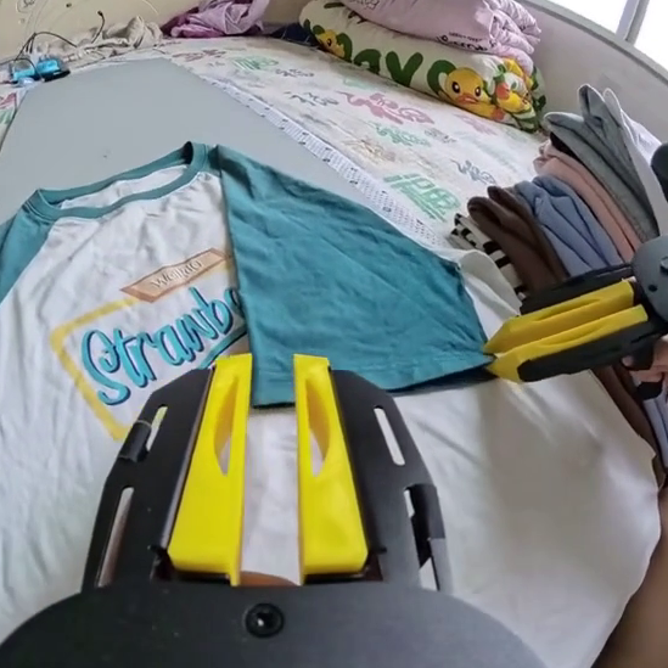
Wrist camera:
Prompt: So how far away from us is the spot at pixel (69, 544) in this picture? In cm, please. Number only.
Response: 15.2

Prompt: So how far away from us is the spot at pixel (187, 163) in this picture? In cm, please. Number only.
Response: 44.7

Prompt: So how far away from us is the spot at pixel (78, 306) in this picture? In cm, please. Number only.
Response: 26.2

